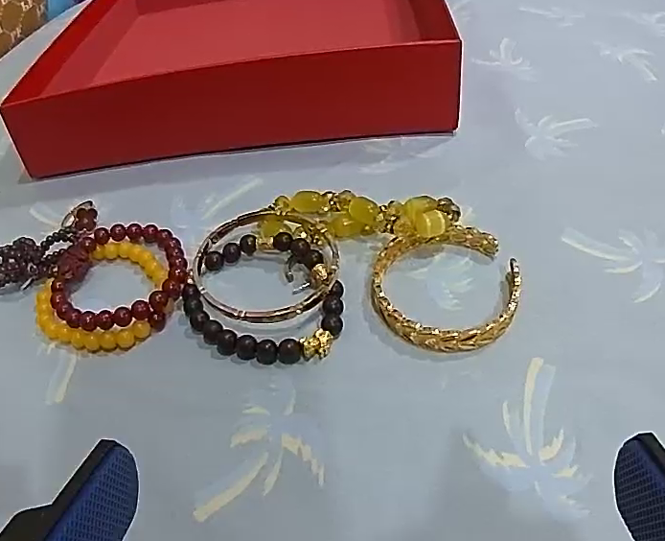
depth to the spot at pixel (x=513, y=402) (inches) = 7
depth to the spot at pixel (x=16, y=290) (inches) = 10
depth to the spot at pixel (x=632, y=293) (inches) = 8
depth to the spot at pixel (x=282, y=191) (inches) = 11
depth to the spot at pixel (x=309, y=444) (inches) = 7
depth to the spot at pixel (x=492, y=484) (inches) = 7
